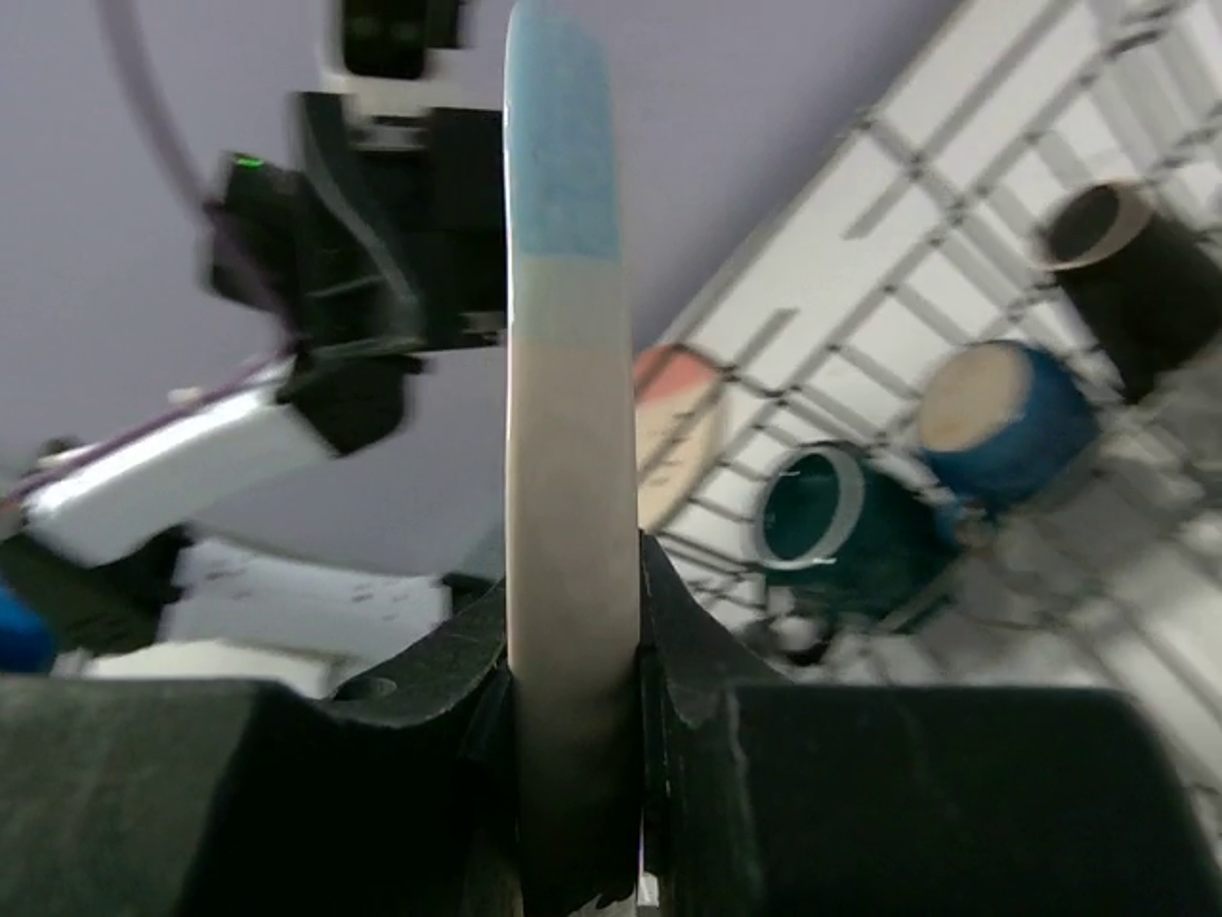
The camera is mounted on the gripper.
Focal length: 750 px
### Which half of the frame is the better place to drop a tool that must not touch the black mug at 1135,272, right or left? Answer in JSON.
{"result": "left"}

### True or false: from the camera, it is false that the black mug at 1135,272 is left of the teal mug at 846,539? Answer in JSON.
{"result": "true"}

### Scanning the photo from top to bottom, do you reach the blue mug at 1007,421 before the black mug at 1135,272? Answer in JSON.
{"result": "no"}

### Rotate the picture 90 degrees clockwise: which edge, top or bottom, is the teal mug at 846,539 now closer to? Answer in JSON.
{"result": "bottom"}

